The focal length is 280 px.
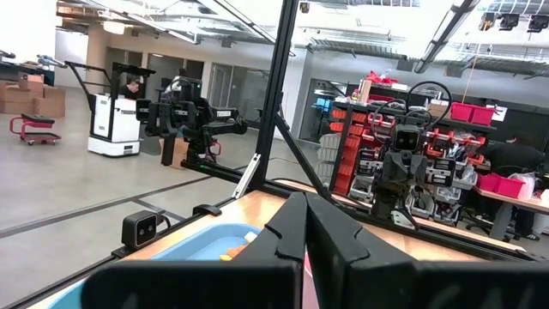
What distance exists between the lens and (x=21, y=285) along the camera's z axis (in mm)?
1200

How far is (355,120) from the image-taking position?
2.334 meters

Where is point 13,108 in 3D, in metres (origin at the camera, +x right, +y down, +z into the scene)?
(-3.414, -0.606, 3.567)

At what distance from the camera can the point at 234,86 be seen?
4583 mm

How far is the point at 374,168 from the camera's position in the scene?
2.046 feet

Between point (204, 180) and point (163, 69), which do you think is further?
point (163, 69)

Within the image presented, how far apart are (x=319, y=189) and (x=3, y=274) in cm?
150.6

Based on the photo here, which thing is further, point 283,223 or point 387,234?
point 387,234

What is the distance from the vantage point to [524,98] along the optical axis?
3501mm

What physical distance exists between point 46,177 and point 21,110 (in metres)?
2.099

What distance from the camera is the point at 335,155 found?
2.436m

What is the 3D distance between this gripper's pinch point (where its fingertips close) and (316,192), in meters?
0.707

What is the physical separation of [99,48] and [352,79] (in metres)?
4.118

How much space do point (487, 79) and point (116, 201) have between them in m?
4.592

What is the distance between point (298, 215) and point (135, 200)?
2431 mm

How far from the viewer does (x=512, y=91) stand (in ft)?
11.699

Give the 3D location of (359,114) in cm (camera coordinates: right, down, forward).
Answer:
(70.4, -33.9, 231.5)

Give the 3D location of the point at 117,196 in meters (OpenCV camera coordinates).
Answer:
(-1.272, 0.335, 2.207)

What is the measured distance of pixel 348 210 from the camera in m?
0.707

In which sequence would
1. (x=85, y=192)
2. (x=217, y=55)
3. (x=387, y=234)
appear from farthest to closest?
(x=217, y=55), (x=85, y=192), (x=387, y=234)

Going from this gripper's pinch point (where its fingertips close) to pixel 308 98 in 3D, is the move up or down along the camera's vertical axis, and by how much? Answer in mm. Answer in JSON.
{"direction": "up", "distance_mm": 943}

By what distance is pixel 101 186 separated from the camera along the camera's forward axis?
233.2cm

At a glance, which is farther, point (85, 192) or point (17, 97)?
point (17, 97)

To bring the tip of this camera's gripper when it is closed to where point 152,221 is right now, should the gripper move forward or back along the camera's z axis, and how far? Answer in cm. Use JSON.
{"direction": "forward", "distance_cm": 31.7}

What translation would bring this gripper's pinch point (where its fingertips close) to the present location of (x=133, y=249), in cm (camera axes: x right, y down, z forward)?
(-21.8, 11.8, 29.1)

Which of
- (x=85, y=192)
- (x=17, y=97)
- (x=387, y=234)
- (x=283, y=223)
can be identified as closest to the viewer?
(x=283, y=223)

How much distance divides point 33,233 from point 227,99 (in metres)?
3.405
